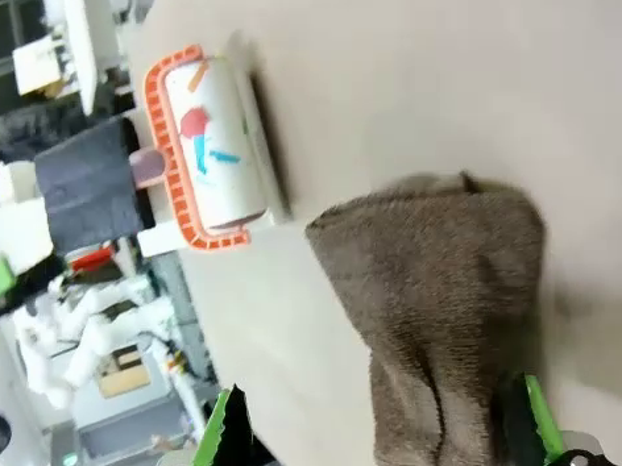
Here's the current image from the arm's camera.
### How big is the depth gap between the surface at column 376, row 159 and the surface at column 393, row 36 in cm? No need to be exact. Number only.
4

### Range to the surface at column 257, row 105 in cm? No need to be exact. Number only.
32

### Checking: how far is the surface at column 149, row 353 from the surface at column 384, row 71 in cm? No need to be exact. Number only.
299

